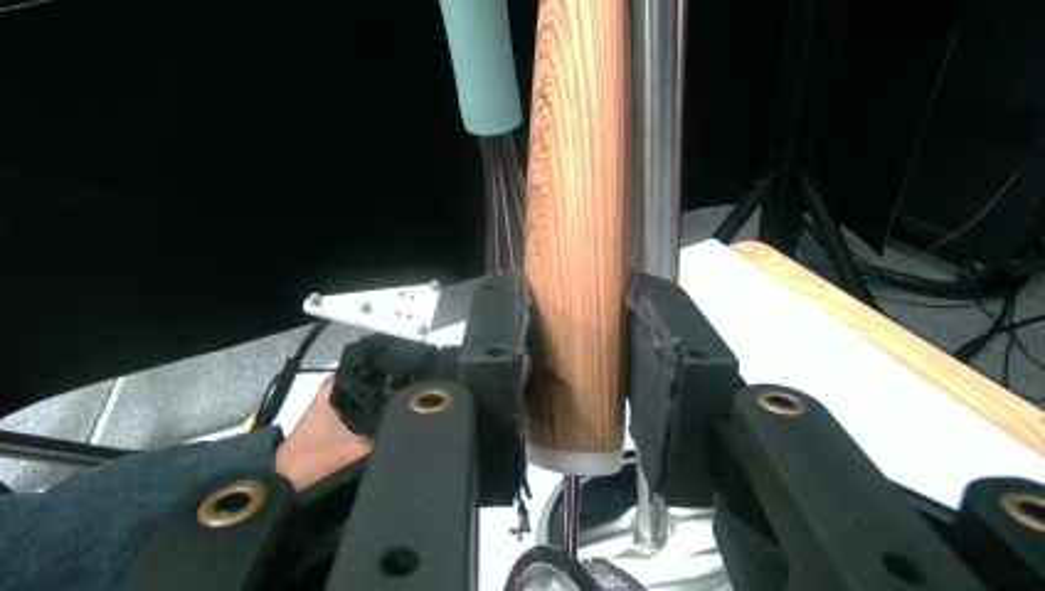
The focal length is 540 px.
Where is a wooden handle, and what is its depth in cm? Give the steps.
Position in the image: (577, 205)
Opposite edges: (528, 237), (629, 237)
Size in pixels = 629 - 528 = 101 px
True size ≈ 2.0 cm
Depth = focal length * true size / size in pixels = 540 * 2.0 / 101 = 10.7 cm
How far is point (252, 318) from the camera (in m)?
1.306
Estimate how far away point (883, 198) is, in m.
1.362
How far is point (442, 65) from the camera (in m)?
1.139
